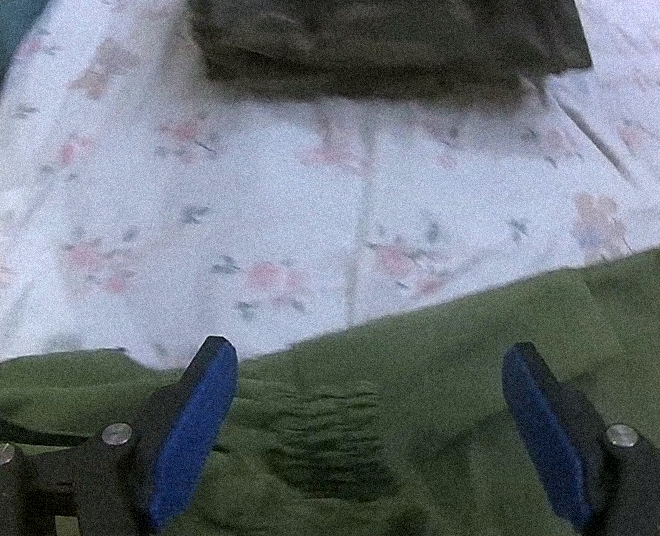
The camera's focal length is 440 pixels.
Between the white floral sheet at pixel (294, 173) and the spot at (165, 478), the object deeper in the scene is the white floral sheet at pixel (294, 173).
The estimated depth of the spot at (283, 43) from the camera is 0.239 m.
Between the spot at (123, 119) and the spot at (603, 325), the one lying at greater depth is the spot at (123, 119).
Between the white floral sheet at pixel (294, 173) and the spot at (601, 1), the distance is 0.410 m.
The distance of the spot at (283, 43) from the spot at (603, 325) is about 0.241 m.
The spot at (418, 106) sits 0.282 m from the camera.
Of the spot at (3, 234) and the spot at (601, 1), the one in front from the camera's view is the spot at (3, 234).
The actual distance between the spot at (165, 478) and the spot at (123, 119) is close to 0.266 m.
